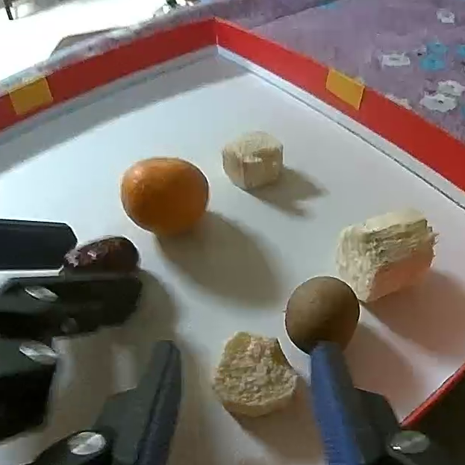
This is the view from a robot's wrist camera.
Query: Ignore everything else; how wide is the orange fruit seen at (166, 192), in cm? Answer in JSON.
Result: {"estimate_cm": 3.3}
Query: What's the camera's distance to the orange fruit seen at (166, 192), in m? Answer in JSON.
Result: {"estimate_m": 0.166}
